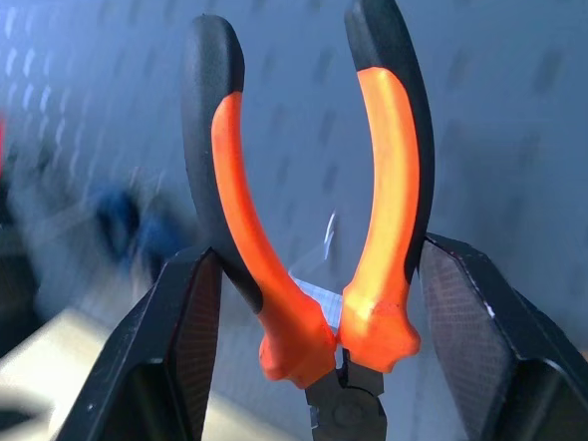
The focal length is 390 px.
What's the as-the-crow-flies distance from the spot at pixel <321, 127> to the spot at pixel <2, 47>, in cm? 23.7 cm.
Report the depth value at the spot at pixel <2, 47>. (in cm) 25.2 cm.
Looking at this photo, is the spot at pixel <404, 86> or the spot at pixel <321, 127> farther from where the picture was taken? The spot at pixel <321, 127>.
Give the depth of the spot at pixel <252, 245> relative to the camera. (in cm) 8.3 cm.
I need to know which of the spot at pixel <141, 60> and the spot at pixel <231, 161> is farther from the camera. The spot at pixel <141, 60>.
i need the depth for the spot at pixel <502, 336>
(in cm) 6.4 cm.
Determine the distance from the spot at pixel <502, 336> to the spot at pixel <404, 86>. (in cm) 5.2 cm.
